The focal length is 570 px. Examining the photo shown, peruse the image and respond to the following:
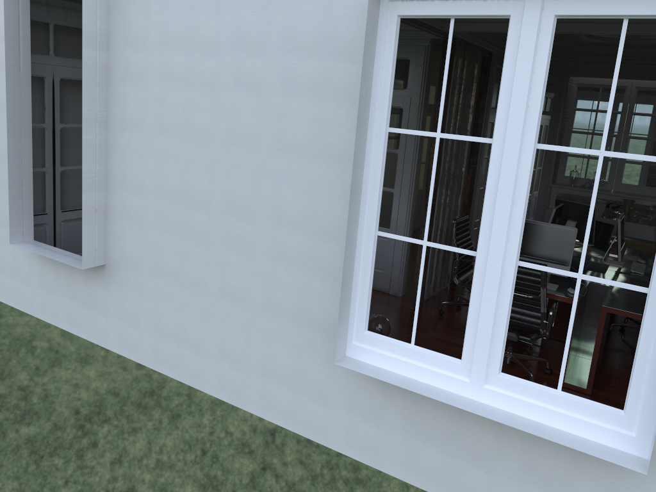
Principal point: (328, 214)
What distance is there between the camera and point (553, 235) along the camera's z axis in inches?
188

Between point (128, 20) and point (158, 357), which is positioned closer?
point (128, 20)

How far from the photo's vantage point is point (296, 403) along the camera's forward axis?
3577 mm

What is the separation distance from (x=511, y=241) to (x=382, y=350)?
0.93 metres

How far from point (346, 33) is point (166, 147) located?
1.56 m

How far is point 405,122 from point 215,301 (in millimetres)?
3130

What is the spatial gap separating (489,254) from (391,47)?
112 centimetres

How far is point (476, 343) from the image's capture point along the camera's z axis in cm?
277

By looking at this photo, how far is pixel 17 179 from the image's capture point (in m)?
4.66

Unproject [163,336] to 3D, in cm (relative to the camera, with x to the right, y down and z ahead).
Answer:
(-120, 89, 416)

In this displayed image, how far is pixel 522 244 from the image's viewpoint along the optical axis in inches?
193

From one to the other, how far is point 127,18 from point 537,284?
3.54m

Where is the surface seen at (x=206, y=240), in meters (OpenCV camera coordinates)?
(-0.82, 0.18, 3.81)

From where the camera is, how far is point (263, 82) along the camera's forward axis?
11.2ft

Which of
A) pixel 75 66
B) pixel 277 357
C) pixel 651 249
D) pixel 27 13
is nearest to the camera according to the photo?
pixel 277 357

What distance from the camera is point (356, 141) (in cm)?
285

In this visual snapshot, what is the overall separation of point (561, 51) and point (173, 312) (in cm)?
607

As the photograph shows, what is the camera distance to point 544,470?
9.21 ft

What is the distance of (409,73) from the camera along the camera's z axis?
594 cm

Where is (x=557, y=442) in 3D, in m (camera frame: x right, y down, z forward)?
(1.01, 1.01, 2.50)

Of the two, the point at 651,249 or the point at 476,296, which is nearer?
the point at 476,296

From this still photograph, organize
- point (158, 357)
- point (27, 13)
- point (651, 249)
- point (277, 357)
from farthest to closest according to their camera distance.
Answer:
point (651, 249)
point (27, 13)
point (158, 357)
point (277, 357)

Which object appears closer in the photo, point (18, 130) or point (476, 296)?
point (476, 296)
